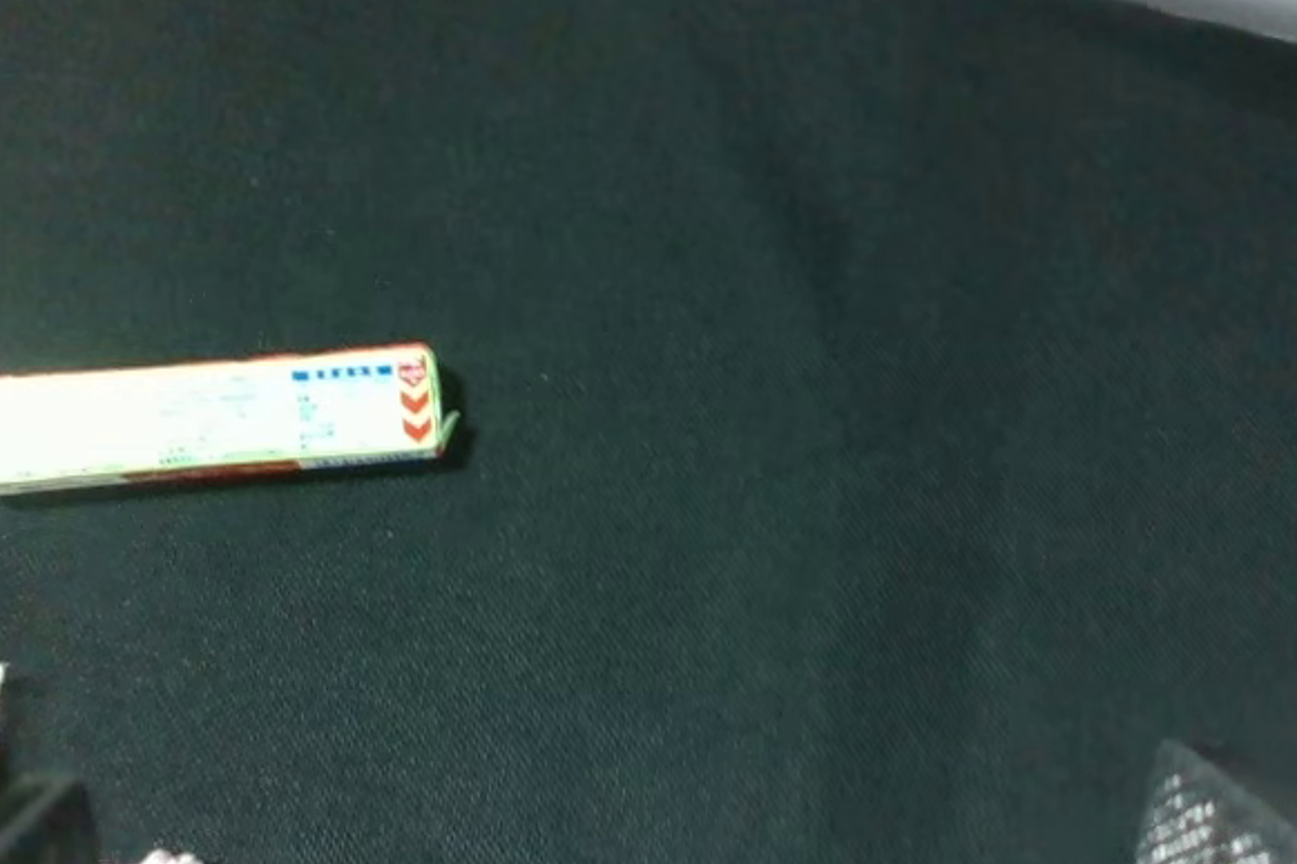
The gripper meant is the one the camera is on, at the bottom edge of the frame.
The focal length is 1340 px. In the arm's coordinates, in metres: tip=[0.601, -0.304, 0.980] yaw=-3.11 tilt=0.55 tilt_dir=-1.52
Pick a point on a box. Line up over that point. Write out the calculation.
Box: pixel (202, 423)
Where the gripper would land: (602, 772)
Error right in the image ≈ -0.109 m
Error up in the image ≈ 0.095 m
Image right, in the arm's axes = (cos(yaw), sin(yaw)) = (cos(-3.11), sin(-3.11)) = (-1.000, -0.032)
Image up, in the arm's axes = (-sin(yaw), cos(yaw)) = (0.032, -1.000)
Move = error right · image right + error up · image up = -0.109 · (-1.000, -0.032) + 0.095 · (0.032, -1.000) = (0.112, -0.092) m
Target = tip + move = (0.601, -0.304) + (0.112, -0.092) = (0.713, -0.396) m
Length of the move = √(0.112² + (-0.092)²) = 0.145 m
Already lined up (within 0.02 m)? 0.145 ≥ 0.02, so no
